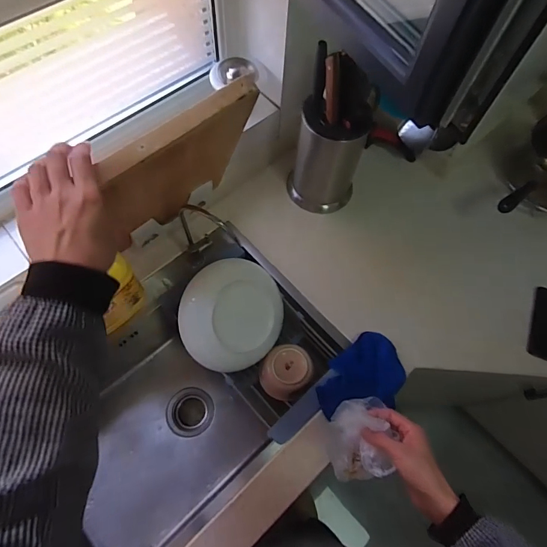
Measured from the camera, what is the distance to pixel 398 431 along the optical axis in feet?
1.76

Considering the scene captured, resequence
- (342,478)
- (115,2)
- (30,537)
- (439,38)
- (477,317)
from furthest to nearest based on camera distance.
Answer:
1. (477,317)
2. (115,2)
3. (342,478)
4. (439,38)
5. (30,537)

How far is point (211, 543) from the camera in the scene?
649mm

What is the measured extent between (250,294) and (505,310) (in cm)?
64.0

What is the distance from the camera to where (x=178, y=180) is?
0.55 m

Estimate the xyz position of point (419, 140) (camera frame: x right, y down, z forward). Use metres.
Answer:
(0.358, -0.325, 0.950)

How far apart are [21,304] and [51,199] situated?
10.3cm

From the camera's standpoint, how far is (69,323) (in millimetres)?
314

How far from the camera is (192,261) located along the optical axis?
0.85 metres

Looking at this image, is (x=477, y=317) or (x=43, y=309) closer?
(x=43, y=309)

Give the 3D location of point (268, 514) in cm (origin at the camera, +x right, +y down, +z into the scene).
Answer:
(-0.8, 41.6, 67.0)

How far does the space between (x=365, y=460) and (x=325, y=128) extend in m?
0.58

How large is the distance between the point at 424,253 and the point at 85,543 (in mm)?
1034

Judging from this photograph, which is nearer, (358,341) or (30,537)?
(30,537)

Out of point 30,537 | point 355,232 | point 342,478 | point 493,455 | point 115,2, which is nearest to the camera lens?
point 30,537

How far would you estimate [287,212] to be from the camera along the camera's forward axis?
42.64 inches

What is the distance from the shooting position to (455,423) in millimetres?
1543

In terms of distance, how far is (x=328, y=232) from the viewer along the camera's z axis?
1134mm

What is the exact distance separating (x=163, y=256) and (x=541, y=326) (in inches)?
31.75

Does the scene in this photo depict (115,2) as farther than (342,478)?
Yes

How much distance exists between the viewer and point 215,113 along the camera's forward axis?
44.9 cm

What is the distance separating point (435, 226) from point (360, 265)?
23.3cm

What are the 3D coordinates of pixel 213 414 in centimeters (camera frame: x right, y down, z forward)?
(-14.6, 34.0, 93.5)
